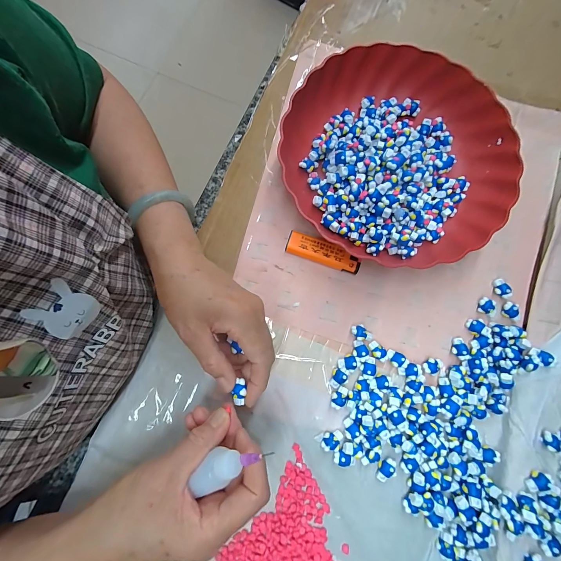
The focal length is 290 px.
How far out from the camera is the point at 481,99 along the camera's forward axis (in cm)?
31.8

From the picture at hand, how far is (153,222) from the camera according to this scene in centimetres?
25.3

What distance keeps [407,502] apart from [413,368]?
0.12 meters

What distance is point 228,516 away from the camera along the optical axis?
0.18 m

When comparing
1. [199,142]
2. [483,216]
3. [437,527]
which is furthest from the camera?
[199,142]

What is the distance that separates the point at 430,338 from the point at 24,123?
37.0 cm

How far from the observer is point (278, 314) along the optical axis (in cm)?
30.2

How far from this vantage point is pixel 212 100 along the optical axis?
163.8 cm

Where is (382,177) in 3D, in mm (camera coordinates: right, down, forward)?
(104, -105, 297)

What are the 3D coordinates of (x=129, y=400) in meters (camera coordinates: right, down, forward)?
(-0.146, 0.117, 0.280)

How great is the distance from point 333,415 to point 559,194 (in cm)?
36.0

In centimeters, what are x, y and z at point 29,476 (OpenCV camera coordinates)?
(-17.7, 13.8, 20.4)

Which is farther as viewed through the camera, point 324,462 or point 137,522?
point 324,462

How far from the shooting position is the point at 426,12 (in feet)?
1.27

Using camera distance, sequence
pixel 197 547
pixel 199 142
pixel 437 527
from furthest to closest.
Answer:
pixel 199 142, pixel 437 527, pixel 197 547

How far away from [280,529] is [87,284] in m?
0.27

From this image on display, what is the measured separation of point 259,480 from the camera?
198mm

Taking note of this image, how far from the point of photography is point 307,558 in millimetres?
258

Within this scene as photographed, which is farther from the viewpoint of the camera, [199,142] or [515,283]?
[199,142]

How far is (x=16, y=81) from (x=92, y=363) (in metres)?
0.18

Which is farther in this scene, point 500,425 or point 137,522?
point 500,425

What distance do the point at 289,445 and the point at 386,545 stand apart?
0.12 meters

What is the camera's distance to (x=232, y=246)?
313 mm
